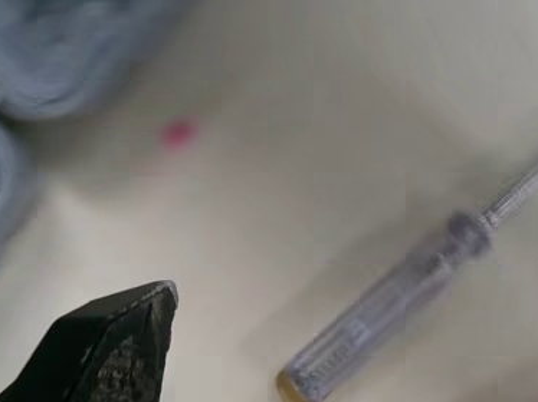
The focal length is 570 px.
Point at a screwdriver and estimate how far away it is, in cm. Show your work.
Pixel: (347, 345)
Edge pixels: (459, 211), (490, 245)
Span in pixels = sqrt((490 - 459)^2 + (245 - 211)^2) = 46 px
Actual span ≈ 1.2 cm
Depth = focal length * actual span / span in pixels = 570 * 1.2 / 46 = 14.9 cm
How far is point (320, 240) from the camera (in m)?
0.152
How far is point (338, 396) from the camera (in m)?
0.155
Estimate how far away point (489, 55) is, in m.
0.146
